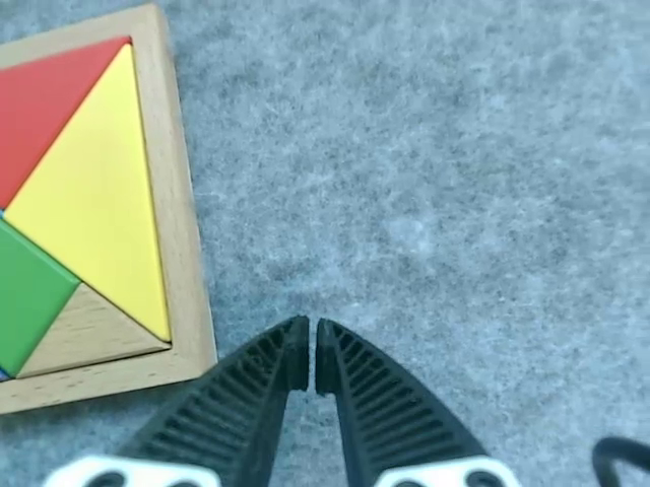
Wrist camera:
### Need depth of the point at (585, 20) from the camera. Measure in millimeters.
143mm

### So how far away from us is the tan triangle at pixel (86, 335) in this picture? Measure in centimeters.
13.5cm

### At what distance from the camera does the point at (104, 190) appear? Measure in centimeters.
14.1cm

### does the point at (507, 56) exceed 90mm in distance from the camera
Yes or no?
yes

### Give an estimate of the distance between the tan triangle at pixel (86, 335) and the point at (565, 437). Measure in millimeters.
139mm

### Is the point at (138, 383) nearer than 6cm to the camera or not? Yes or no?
no

